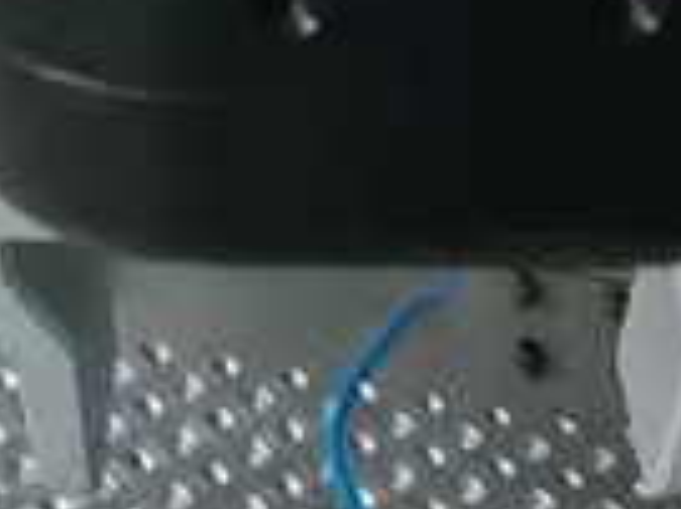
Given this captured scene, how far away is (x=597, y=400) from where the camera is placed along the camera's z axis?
457 millimetres

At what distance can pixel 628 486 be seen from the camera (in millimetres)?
434

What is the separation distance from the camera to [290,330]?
450 mm

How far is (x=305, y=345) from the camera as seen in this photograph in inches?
17.57

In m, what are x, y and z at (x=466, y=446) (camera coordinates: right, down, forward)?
(0.036, 0.054, 0.432)

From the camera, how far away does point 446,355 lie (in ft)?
1.50

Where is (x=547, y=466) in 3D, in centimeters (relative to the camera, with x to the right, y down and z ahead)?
(5.8, 6.0, 43.2)

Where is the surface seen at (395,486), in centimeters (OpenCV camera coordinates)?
(1.5, 6.4, 41.8)

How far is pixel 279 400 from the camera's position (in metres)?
0.43

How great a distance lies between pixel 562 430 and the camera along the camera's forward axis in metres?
0.45

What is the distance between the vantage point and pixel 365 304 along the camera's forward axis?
0.47m

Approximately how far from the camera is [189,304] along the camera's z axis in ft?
1.47
